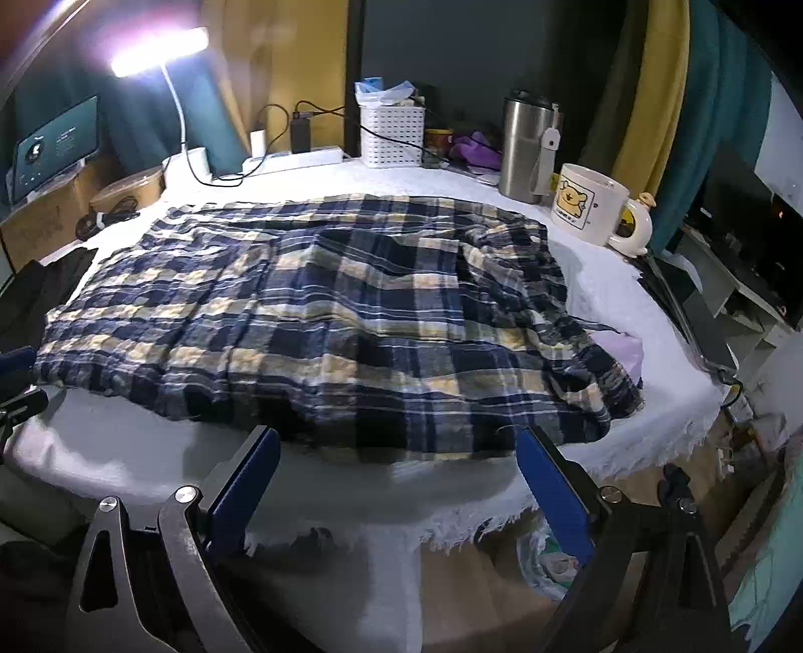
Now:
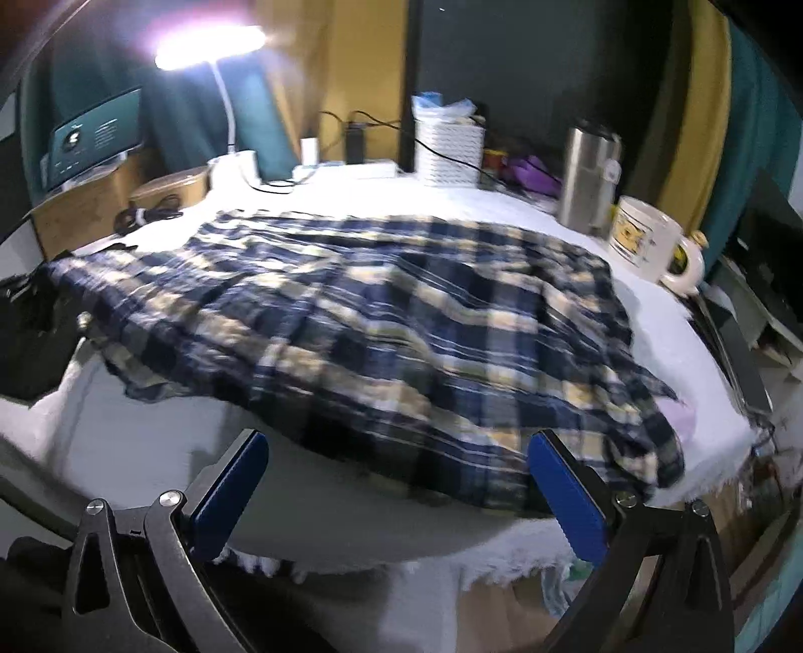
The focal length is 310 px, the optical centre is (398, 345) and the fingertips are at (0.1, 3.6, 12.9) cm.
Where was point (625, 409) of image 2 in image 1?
[557, 346]
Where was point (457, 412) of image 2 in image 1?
[394, 368]
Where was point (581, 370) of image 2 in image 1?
[508, 316]
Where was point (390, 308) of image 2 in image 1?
[315, 287]
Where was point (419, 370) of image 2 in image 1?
[347, 338]
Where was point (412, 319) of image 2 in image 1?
[337, 294]
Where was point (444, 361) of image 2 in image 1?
[375, 324]
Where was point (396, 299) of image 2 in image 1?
[321, 277]
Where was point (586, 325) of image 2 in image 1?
[504, 275]
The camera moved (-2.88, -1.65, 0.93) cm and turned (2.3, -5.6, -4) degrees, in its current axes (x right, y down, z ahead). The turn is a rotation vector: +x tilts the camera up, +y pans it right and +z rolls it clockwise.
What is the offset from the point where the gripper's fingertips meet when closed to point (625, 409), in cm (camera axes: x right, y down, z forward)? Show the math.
In image 1: (557, 346)
Lens distortion: too large to triangulate
Depth ≈ 13.4 cm
Right of the camera ≈ 12.5 cm
Down from the camera ≈ 3.5 cm
From the fingertips = (right, down, depth) - fingertips = (12.5, 3.5, 13.4) - (0.1, 3.6, 12.9) = (12.4, -0.1, 0.5) cm
Would closing now pinch that exact spot? no
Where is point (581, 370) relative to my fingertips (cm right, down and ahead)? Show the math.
In image 1: (508, 316)
Lens distortion: too large to triangulate
Depth ≈ 15.1 cm
Right of the camera ≈ 10.3 cm
Down from the camera ≈ 1.4 cm
From the fingertips = (right, down, depth) - fingertips = (10.3, 1.4, 15.1) - (0.1, 3.6, 12.9) = (10.2, -2.2, 2.2) cm
Would closing now pinch that exact spot? no
